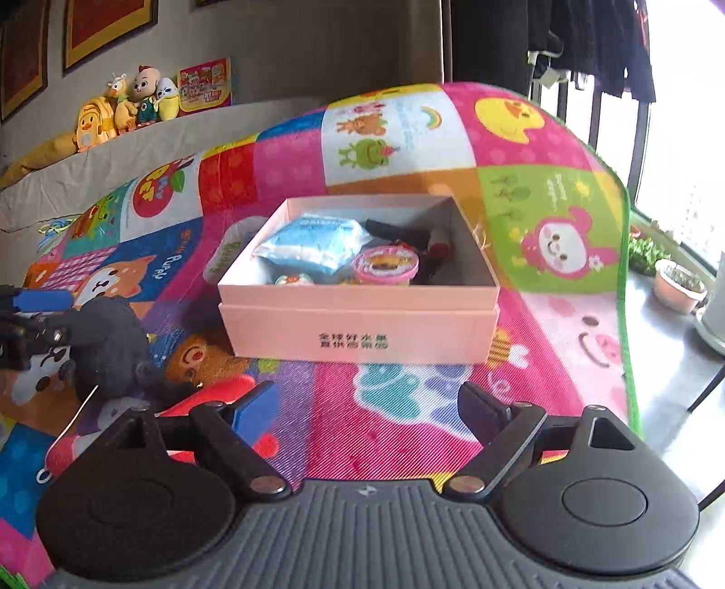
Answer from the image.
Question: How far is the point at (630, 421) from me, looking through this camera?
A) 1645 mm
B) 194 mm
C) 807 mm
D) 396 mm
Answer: B

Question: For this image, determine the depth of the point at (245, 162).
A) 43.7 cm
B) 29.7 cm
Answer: A

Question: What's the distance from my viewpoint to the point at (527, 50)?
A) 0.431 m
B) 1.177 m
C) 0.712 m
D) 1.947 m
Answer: C

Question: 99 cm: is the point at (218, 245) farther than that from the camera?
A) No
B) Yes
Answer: A

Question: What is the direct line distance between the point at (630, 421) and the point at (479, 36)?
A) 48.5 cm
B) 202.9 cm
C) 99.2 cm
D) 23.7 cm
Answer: C

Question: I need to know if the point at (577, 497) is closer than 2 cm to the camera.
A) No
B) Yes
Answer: A

